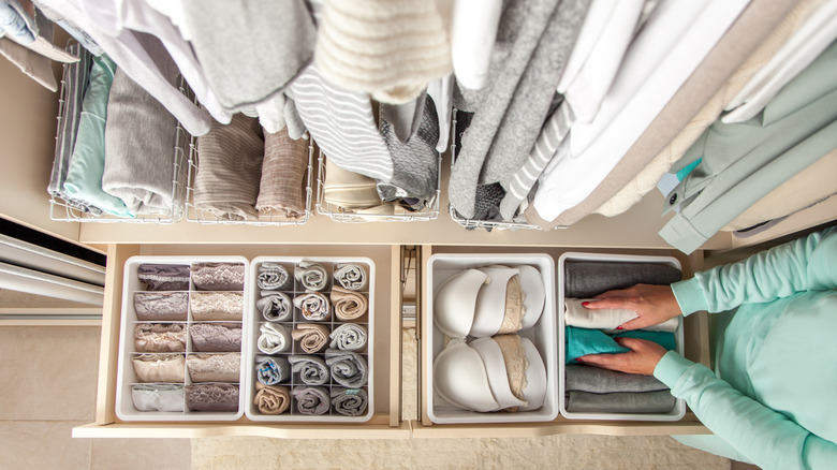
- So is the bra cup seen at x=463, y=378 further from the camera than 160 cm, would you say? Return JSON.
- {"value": false}
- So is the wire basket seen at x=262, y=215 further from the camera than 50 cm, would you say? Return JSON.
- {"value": true}
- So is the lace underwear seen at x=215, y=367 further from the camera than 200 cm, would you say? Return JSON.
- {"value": false}
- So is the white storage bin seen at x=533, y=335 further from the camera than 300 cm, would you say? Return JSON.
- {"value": false}
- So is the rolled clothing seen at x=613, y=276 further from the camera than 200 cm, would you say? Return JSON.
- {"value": false}
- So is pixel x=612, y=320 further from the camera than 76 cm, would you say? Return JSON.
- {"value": true}
